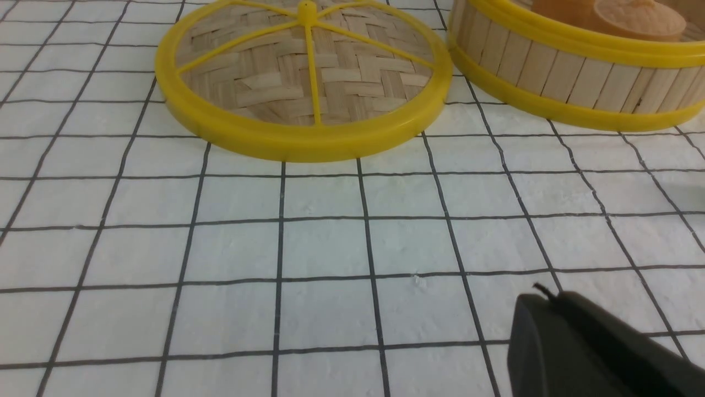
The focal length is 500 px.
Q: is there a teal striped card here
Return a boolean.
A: False
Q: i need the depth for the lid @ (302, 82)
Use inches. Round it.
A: 13 inches.
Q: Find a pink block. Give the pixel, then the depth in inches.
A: Not in frame.
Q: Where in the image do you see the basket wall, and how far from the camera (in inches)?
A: (573, 72), 13 inches
